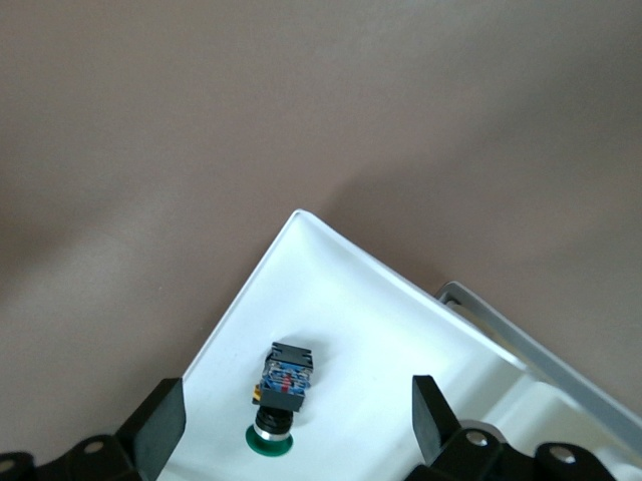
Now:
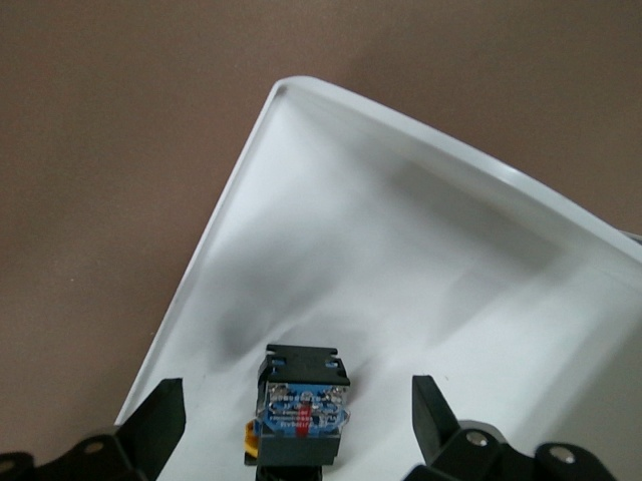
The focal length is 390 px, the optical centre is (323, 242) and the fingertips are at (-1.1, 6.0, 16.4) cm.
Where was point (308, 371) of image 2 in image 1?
[293, 358]
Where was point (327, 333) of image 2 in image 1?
[307, 341]
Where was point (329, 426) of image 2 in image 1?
[299, 389]
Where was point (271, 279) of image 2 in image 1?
[280, 310]
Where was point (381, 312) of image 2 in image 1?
[339, 332]
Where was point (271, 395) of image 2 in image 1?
[271, 367]
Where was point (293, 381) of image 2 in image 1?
[283, 361]
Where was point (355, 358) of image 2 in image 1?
[320, 355]
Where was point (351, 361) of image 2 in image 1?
[318, 357]
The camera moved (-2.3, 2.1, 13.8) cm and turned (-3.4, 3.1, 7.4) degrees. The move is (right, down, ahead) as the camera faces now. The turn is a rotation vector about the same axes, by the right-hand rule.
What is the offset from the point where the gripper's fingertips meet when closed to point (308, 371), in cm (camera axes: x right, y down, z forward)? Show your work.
Match in image 1: (293, 358)
Lens distortion: small
Without the rotation = (293, 358) rotated by (3.4, -3.1, -7.4) degrees = (286, 338)
Parallax in y = 338 − 371 = -33 px
Pixels from centre = 338 − 242 = 96 px
Depth = (focal length × move down − pixels from centre × move ahead) / parallax = (390 × 2.1 − 96 × 13.8) / (-33) = (819 − 1324.8) / (-33) = -505.8 / (-33) = 15.3 cm
Right of the camera = (x − centre x) × depth / focal length = (308 − 323) × 15.3 / 390 = -0.6 cm
Down from the camera = (y − centre y) × depth / focal length = (371 − 242) × 15.3 / 390 = 5.1 cm
From the fingertips = (right, down, depth) − fingertips = (-0.6, 5.1, 15.3) − (-1.1, 6.0, 16.4) = (0.5, -0.9, -1.1) cm
Between the fingers? maybe
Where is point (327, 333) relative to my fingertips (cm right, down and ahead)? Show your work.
Match in image 1: (307, 341)
Lens distortion: small
Without the rotation = (307, 341) rotated by (3.4, -3.1, -7.4) degrees = (297, 320)
Parallax in x = 297 − 327 = -30 px
Pixels from centre = 297 − 323 = -26 px
Depth = (focal length × move right − pixels from centre × move ahead) / parallax = (390 × (-2.3) − (-26) × 13.8) / (-30) = (-897 − (-358.8)) / (-30) = -538.2 / (-30) = 17.9 cm
Right of the camera = (x − centre x) × depth / focal length = (327 − 323) × 17.9 / 390 = 0.2 cm
Down from the camera = (y − centre y) × depth / focal length = (333 − 242) × 17.9 / 390 = 4.2 cm
From the fingertips = (right, down, depth) − fingertips = (0.2, 4.2, 17.9) − (-1.1, 6.0, 16.4) = (1.3, -1.8, 1.5) cm
Between the fingers? no
